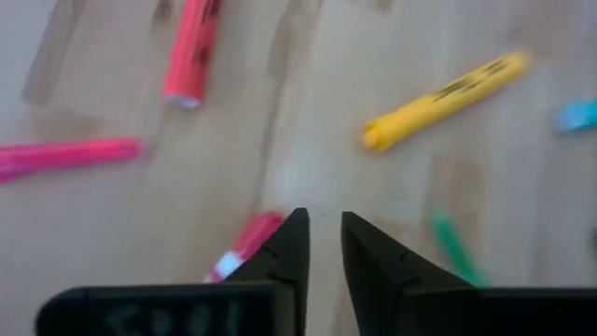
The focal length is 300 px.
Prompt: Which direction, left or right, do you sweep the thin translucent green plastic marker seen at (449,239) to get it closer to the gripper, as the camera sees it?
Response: left

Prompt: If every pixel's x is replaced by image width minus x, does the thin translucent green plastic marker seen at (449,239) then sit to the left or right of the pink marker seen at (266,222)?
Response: left

